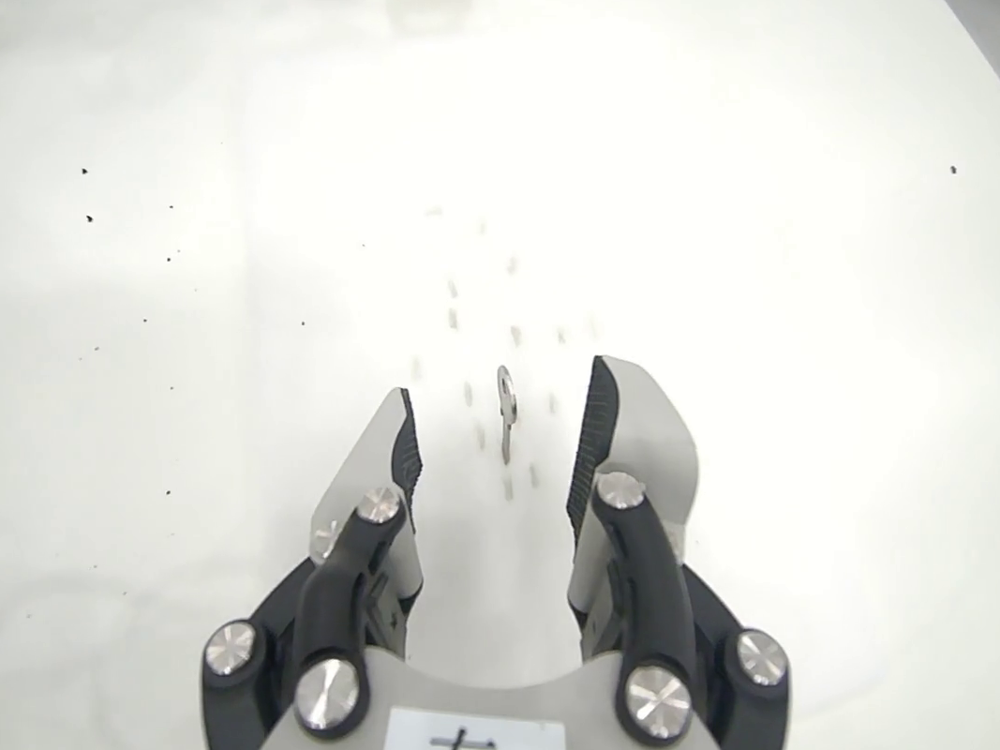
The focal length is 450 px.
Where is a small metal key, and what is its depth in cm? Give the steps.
Position in the image: (508, 412)
Edge pixels: (505, 366), (510, 446)
Size in the image = sqrt((510 - 505)**2 + (446 - 366)**2) = 80 px
Real size ~ 3.0 cm
Depth = focal length * real size / size in the image = 450 * 3.0 / 80 = 16.9 cm
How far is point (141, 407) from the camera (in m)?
0.16
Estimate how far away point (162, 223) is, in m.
0.19
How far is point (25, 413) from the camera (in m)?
0.16
